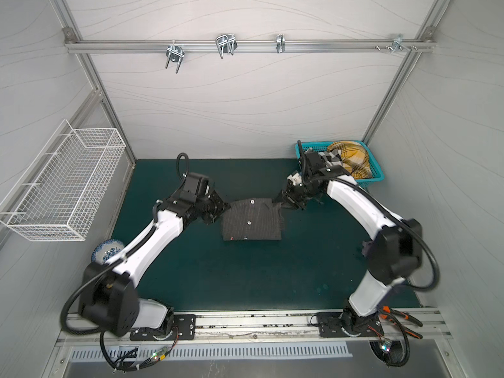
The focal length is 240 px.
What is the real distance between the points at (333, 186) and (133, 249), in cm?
49.4
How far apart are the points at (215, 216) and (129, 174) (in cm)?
71.4
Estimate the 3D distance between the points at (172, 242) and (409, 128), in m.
0.960
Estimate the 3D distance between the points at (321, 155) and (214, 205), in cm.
65.4
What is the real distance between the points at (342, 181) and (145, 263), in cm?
49.4
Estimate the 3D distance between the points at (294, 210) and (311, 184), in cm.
17.1
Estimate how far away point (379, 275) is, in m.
0.504
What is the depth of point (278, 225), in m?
0.885
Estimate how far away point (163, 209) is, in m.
0.579
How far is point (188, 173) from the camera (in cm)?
65.3
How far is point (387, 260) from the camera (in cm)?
47.5
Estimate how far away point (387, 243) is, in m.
0.467
